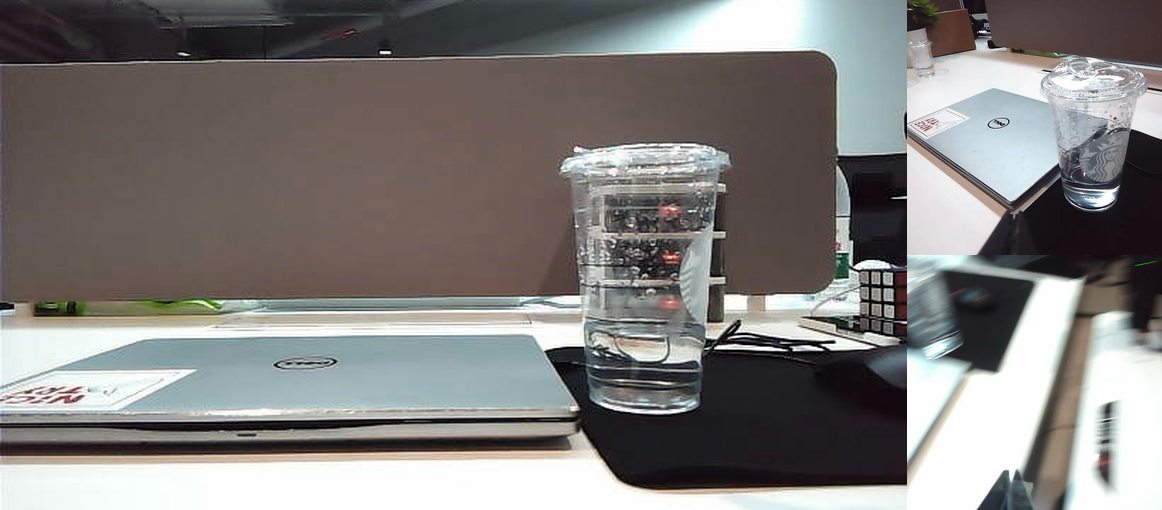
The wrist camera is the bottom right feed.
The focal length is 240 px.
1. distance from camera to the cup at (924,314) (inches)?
14.2 in
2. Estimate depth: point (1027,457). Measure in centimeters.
31.1 cm
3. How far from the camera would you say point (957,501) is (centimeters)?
27.4 cm
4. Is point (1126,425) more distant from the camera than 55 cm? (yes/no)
no
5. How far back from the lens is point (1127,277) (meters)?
0.410 m
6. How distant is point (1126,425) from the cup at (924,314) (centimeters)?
33.7 cm
